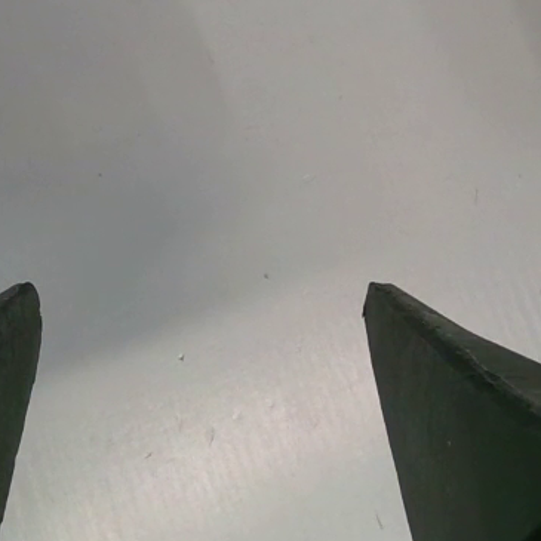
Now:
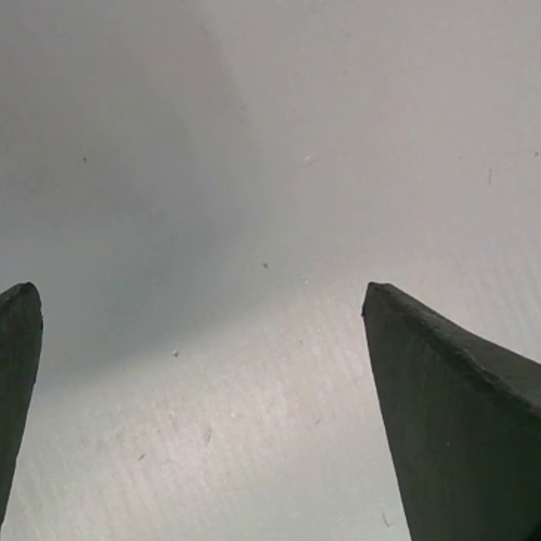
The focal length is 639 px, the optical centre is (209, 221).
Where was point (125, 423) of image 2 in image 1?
[133, 422]
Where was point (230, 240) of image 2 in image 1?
[233, 252]
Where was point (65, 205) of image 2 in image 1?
[81, 216]
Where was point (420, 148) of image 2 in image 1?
[410, 169]
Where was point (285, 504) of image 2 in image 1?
[283, 505]
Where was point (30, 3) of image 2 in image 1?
[53, 32]
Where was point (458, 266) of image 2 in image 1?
[447, 279]
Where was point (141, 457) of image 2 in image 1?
[147, 455]
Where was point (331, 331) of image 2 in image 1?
[327, 339]
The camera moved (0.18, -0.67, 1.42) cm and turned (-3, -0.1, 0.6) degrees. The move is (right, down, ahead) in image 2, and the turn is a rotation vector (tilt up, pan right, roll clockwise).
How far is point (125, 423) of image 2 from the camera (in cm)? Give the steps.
Match in image 1: (133, 422)
Lens distortion: small
Without the rotation = (133, 422) rotated by (3, 0.1, -0.6) degrees = (137, 387)
Parallax in y = 387 − 423 = -36 px
Pixels from centre = 387 − 221 = 166 px
Depth = (focal length × move down − pixels from centre × move ahead) ÷ parallax = (639 × (-0.67) − 166 × 1.42) ÷ (-36) = (-428.13 − 235.72) ÷ (-36) = -663.85 ÷ (-36) = 18.4 cm
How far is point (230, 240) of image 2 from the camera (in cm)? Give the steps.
Match in image 1: (233, 252)
Lens distortion: small
Without the rotation = (233, 252) rotated by (3, 0.1, -0.6) degrees = (234, 218)
Parallax in y = 218 − 240 = -22 px
Pixels from centre = 218 − 221 = -3 px
Depth = (focal length × move down − pixels from centre × move ahead) ÷ parallax = (639 × (-0.67) − (-3) × 1.42) ÷ (-22) = (-428.13 − (-4.26)) ÷ (-22) = -423.87 ÷ (-22) = 19.3 cm
